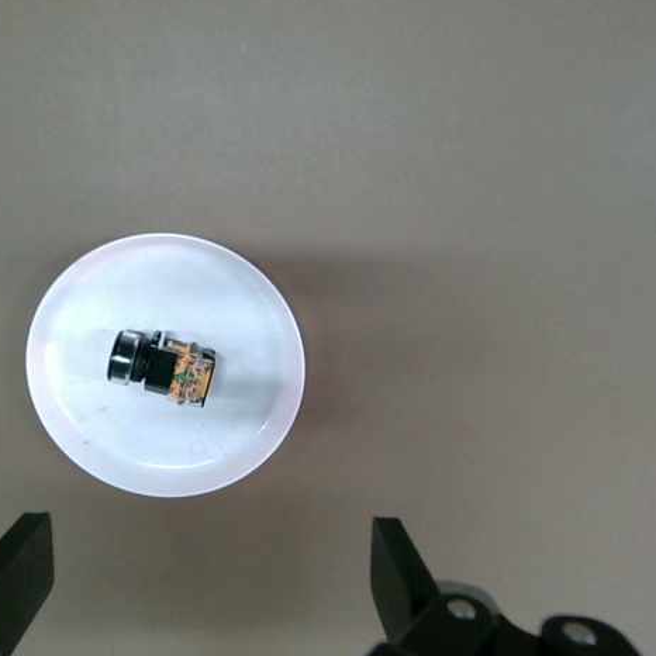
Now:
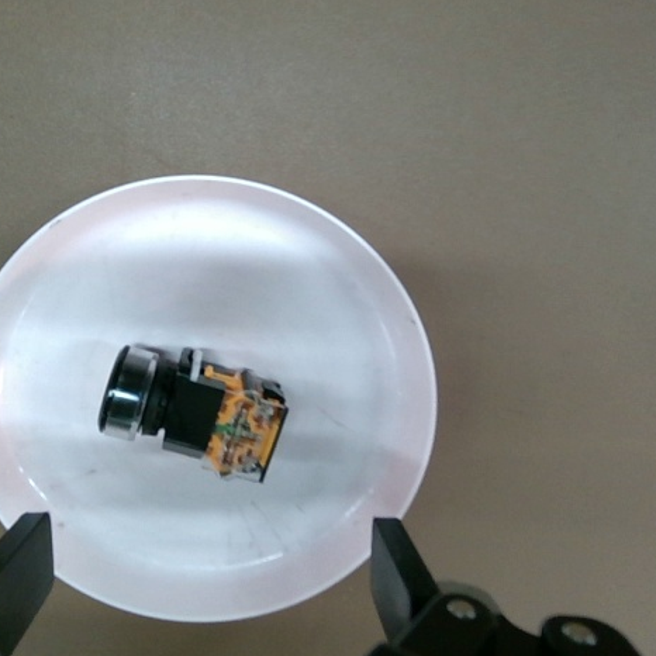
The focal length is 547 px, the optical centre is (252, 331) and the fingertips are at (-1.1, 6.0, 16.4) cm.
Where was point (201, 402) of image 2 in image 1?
[164, 361]
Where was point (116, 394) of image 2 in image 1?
[116, 359]
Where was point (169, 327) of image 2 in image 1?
[146, 319]
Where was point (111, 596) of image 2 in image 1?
[119, 483]
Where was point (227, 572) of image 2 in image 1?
[188, 469]
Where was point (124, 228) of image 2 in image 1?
[117, 262]
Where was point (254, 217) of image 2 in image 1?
[194, 254]
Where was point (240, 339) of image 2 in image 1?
[189, 325]
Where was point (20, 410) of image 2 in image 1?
[60, 372]
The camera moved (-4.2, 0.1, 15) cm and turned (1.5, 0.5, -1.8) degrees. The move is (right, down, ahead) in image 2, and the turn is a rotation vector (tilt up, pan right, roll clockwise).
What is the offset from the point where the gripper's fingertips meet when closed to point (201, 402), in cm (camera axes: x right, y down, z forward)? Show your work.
In image 1: (164, 361)
Lens distortion: small
With the camera's turn undone = (164, 361) rotated by (-1.5, -0.5, 1.8) degrees = (158, 373)
Parallax in x = 158 − 201 = -43 px
Pixels from centre = 158 − 252 = -94 px
Depth = (focal length × move right − pixels from centre × move ahead) / parallax = (547 × (-4.2) − (-94) × 15) / (-43) = (-2297.4 − (-1410)) / (-43) = -887.4 / (-43) = 20.6 cm
Right of the camera = (x − centre x) × depth / focal length = (201 − 252) × 20.6 / 547 = -1.9 cm
Down from the camera = (y − centre y) × depth / focal length = (402 − 331) × 20.6 / 547 = 2.7 cm
From the fingertips = (right, down, depth) − fingertips = (-1.9, 2.7, 20.6) − (-1.1, 6.0, 16.4) = (-0.8, -3.3, 4.2) cm
Would closing now pinch that exact spot? no
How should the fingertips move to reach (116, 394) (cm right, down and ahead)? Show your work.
In image 1: (116, 359)
Lens distortion: small
With the camera's turn undone = (116, 359) rotated by (-1.5, -0.5, 1.8) degrees = (110, 369)
Parallax in y = 369 − 394 = -25 px
Pixels from centre = 369 − 331 = 38 px
Depth = (focal length × move down − pixels from centre × move ahead) / parallax = (547 × 0.1 − 38 × 15) / (-25) = (54.7 − 570) / (-25) = -515.3 / (-25) = 20.6 cm
Right of the camera = (x − centre x) × depth / focal length = (116 − 252) × 20.6 / 547 = -5.1 cm
Down from the camera = (y − centre y) × depth / focal length = (394 − 331) × 20.6 / 547 = 2.4 cm
From the fingertips = (right, down, depth) − fingertips = (-5.1, 2.4, 20.6) − (-1.1, 6.0, 16.4) = (-4.0, -3.6, 4.2) cm
Would closing now pinch that exact spot? no
